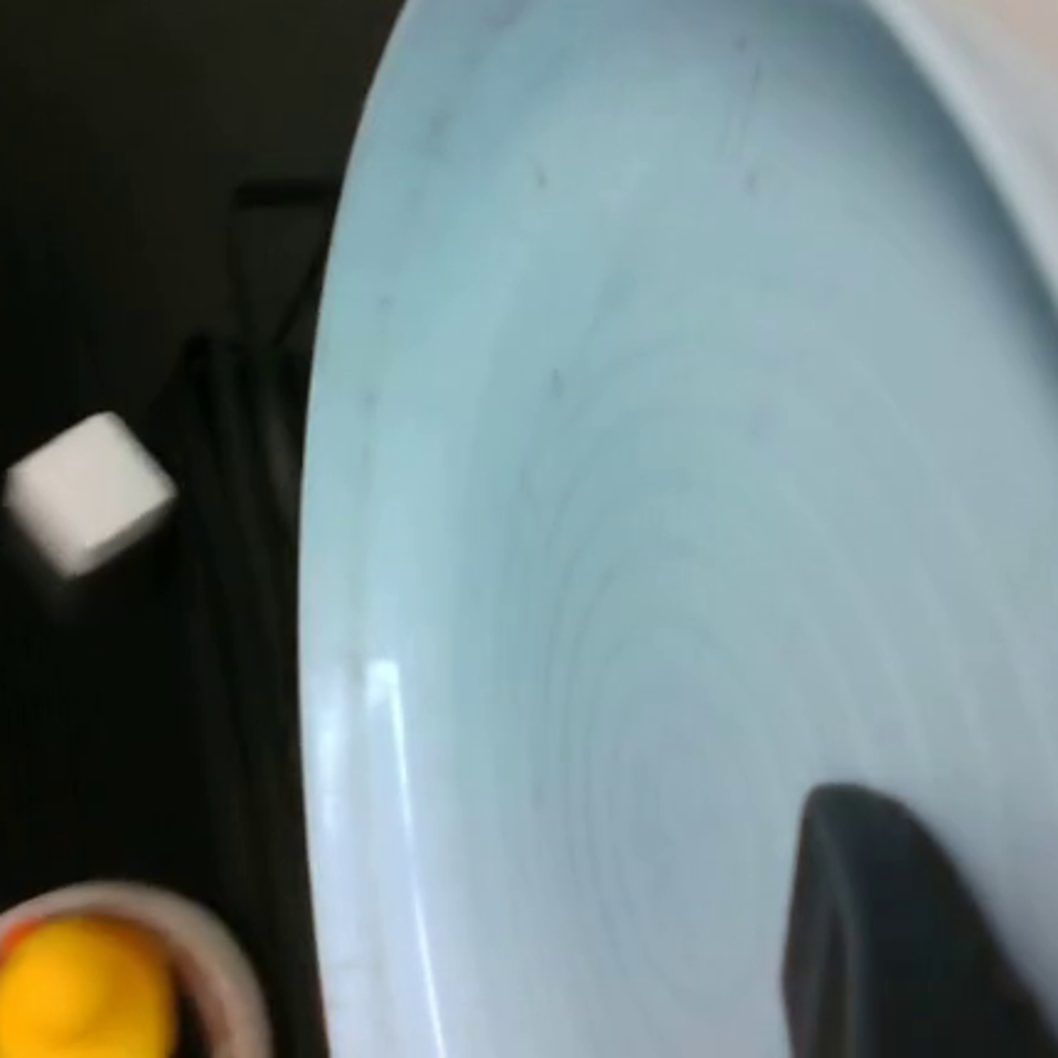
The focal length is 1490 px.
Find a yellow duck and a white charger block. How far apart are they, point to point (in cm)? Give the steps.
Yellow duck: pixel (82, 985), depth ≈ 39.1 cm
White charger block: pixel (87, 493), depth ≈ 45.3 cm
Offset across the image ≈ 12.9 cm
Depth offset = 45.3 - 39.1 = 6.2 cm
Total distance = √(offset across the image² + depth offset²) = √(12.9² + 6.2²) = 14.3 cm
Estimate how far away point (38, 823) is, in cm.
43.5
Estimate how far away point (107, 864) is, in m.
0.436
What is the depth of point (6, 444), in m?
0.478
